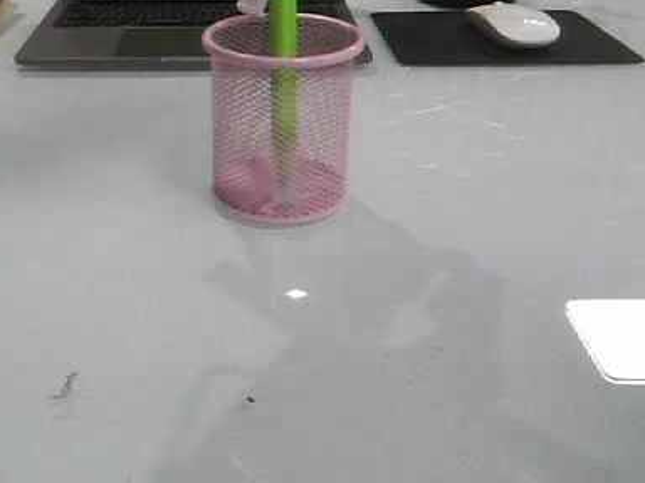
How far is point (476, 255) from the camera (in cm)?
43.8
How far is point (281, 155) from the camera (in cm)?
44.3
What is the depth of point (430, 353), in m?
0.366
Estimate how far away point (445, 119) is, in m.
0.601
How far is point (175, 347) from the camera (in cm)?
37.0
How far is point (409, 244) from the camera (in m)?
0.449
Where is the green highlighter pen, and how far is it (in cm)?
(283, 0), 48.3 cm
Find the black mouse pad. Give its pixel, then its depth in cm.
(487, 34), 73.8 cm
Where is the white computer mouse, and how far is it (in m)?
(521, 25), 0.731 m
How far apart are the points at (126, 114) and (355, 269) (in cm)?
25.6
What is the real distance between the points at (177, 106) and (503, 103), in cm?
25.1
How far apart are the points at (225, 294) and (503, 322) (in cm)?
13.2
